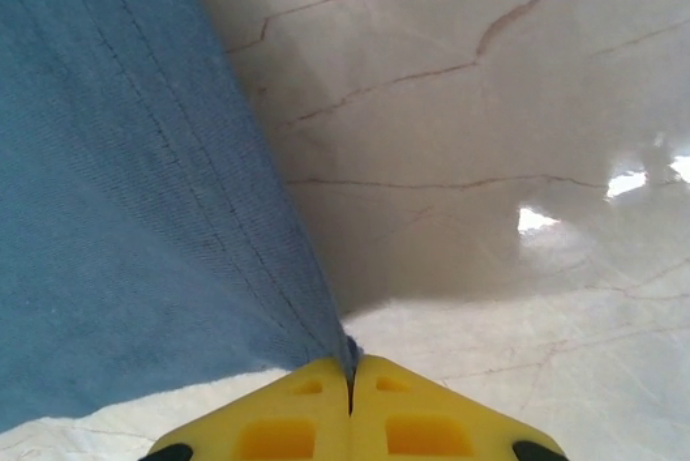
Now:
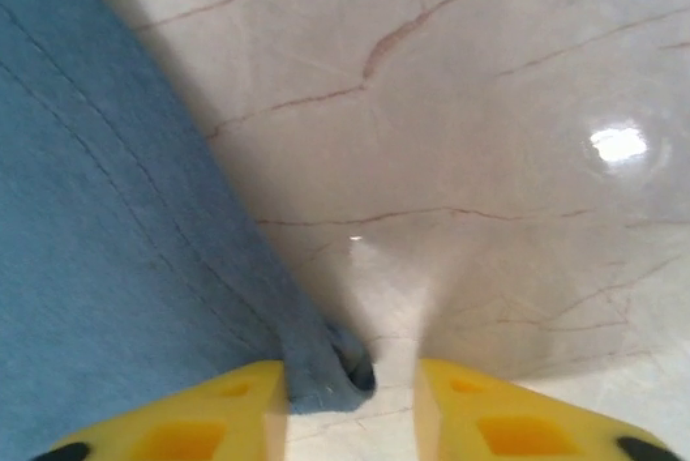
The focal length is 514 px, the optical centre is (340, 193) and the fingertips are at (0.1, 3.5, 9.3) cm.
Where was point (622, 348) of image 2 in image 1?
out of view
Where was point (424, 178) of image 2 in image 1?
[524, 146]
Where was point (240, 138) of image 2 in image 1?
[363, 107]
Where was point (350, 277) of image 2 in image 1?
[449, 239]
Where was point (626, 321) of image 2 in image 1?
out of view
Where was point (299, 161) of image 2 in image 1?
[412, 129]
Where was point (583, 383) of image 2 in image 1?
[667, 354]
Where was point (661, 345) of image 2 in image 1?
out of view
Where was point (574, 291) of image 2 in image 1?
[661, 261]
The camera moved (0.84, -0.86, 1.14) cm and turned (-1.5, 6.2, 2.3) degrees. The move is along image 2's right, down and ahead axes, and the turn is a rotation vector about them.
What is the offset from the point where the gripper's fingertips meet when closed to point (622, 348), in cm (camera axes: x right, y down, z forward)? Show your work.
Same point in image 1: out of view, so can't triangulate
Depth by eye ≈ 8.6 cm
Right of the camera = (x − centre x) × depth ÷ focal length = (622 − 340) × 8.6 ÷ 514 = 4.7 cm
Down from the camera = (y − centre y) × depth ÷ focal length = (348 − 193) × 8.6 ÷ 514 = 2.6 cm
From the fingertips = (right, down, depth) − fingertips = (4.7, 2.6, 8.6) − (0.1, 3.5, 9.3) = (4.6, -0.9, -0.7) cm
Is that point where the fingertips would close? maybe
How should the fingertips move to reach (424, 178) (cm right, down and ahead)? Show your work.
Same point in image 1: (524, 146)
Lens distortion: small
Without the rotation = (524, 146) rotated by (1.5, -6.2, -2.3) degrees = (462, 128)
Shift in y = 128 − 178 = -50 px
Pixels from centre = 128 − 193 = -65 px
Depth = (focal length × move down − pixels from centre × move ahead) ÷ shift = (514 × (-0.86) − (-65) × 1.14) ÷ (-50) = (-442.04 − (-74.1)) ÷ (-50) = -367.94 ÷ (-50) = 7.4 cm
Right of the camera = (x − centre x) × depth ÷ focal length = (424 − 340) × 7.4 ÷ 514 = 1.2 cm
Down from the camera = (y − centre y) × depth ÷ focal length = (178 − 193) × 7.4 ÷ 514 = -0.2 cm
From the fingertips = (right, down, depth) − fingertips = (1.2, -0.2, 7.4) − (0.1, 3.5, 9.3) = (1.1, -3.7, -1.9) cm
Is that point where the fingertips would close? no
